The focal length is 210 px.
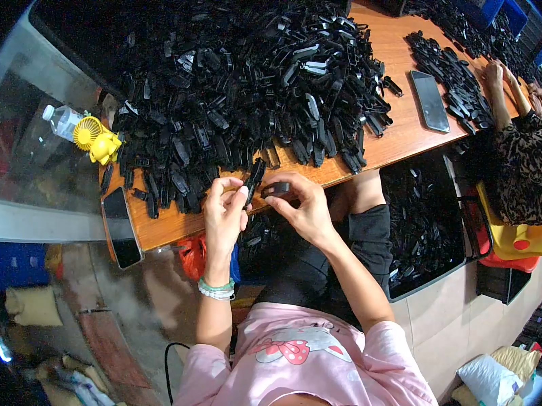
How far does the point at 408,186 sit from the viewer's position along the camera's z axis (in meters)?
0.678

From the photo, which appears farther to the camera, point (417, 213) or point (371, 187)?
point (417, 213)

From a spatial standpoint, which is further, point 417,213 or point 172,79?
point 417,213

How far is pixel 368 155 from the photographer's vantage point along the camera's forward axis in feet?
1.105

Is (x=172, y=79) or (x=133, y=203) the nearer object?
(x=172, y=79)

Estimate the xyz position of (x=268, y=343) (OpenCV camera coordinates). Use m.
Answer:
(-0.006, 0.224, 0.278)

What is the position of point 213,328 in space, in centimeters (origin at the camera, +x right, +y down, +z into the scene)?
(-10.1, 21.4, 29.8)

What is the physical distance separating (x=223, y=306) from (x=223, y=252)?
107 mm

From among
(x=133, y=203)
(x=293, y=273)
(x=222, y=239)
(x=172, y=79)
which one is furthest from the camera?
(x=293, y=273)

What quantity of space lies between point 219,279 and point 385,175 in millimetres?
694

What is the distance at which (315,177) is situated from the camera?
342 mm

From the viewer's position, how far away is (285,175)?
11.34 inches

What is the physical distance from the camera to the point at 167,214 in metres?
0.364

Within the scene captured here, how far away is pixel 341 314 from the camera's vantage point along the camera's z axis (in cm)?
40.2

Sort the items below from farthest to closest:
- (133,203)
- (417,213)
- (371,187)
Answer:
(417,213) > (371,187) > (133,203)

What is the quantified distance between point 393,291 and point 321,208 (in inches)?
23.33

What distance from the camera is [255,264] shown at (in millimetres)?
654

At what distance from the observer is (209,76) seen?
1.023ft

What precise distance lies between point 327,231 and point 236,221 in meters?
0.127

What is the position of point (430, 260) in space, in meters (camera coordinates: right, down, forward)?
(0.606, 0.221, 0.601)

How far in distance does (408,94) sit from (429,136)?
0.109 meters

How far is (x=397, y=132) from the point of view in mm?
336

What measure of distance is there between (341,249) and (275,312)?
8.77 inches
